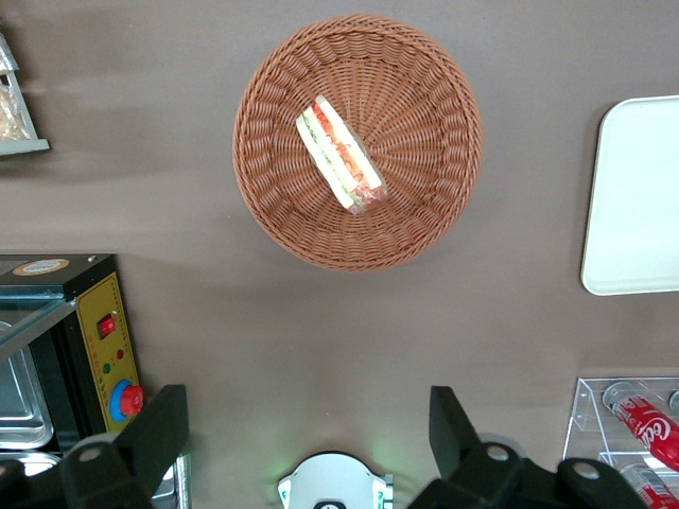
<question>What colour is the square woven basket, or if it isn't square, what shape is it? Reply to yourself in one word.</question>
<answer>Round</answer>
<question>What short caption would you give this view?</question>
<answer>A robot's overhead look at a grey tabletop set with food and kitchen items.</answer>
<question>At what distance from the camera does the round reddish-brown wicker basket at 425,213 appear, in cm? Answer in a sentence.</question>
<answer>The scene depth at the round reddish-brown wicker basket at 425,213 is 53.7 centimeters.</answer>
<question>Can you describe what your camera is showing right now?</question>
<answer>From above, I see a grey surface with a wrapped sandwich in a round woven basket, a pale tray on the right, a black and yellow appliance on the left, and red-labelled bottles in a clear container at the lower right.</answer>
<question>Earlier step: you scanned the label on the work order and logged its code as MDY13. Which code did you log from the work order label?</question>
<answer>The code was MDY13.</answer>
